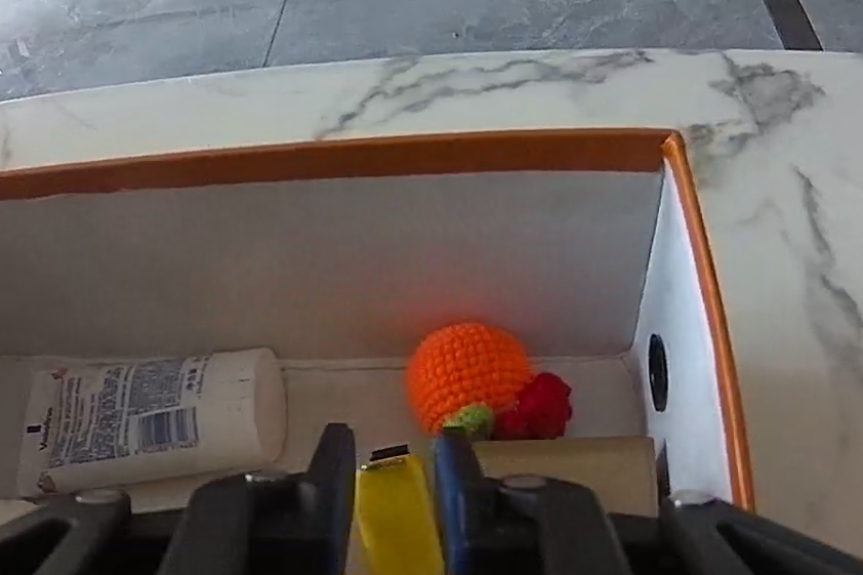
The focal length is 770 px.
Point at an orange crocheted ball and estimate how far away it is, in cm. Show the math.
Pixel: (463, 364)
Opposite edges: (407, 390), (524, 351)
Size in pixels = sqrt((524 - 407)^2 + (390 - 351)^2) = 123 px
True size ≈ 4.0 cm
Distance = focal length * true size / size in pixels = 770 * 4.0 / 123 = 25.0 cm
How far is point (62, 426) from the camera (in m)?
0.285
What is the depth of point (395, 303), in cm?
24.9
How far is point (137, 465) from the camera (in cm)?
26.4
